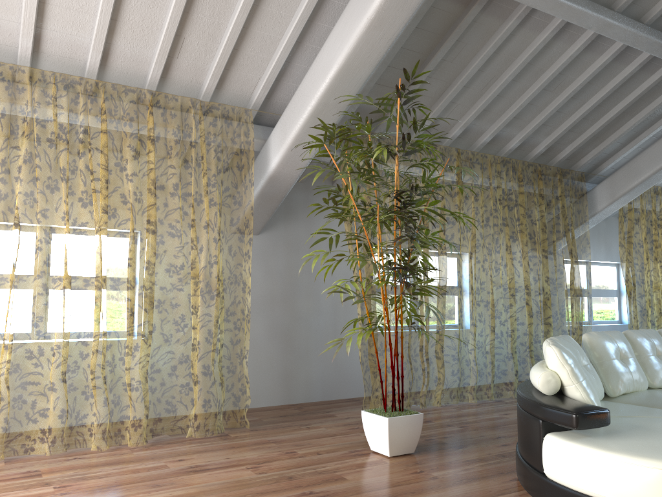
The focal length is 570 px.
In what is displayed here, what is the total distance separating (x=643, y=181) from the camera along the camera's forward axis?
654 cm

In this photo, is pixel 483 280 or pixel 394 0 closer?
pixel 394 0

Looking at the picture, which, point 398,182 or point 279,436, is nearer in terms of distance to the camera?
point 398,182

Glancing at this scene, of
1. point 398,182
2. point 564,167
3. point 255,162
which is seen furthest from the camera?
point 564,167

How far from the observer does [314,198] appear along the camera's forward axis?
5959 mm

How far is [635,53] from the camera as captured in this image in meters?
5.43

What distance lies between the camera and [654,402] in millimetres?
3538

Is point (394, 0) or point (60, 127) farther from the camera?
point (60, 127)

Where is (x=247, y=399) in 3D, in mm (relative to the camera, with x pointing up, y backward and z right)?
(-2090, -7937, -1159)

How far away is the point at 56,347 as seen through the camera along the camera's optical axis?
33.5 feet

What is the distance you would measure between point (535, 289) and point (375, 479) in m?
8.27

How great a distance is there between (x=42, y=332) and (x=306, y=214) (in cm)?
708

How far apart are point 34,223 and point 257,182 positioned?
7.66 m

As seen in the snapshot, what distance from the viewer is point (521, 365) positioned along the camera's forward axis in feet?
33.6

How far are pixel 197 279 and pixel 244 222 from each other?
6147 millimetres

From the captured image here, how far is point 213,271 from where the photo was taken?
33.4ft

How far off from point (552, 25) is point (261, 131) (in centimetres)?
261

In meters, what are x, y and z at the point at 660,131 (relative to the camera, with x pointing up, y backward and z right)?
(1.39, -6.79, 3.90)

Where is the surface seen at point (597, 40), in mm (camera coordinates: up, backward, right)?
(1869, -5154, 2398)

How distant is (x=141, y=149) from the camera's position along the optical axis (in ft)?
36.0

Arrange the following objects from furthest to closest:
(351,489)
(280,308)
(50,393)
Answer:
(50,393), (280,308), (351,489)

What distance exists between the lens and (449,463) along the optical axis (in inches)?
141

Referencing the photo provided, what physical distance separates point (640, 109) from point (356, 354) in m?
4.10
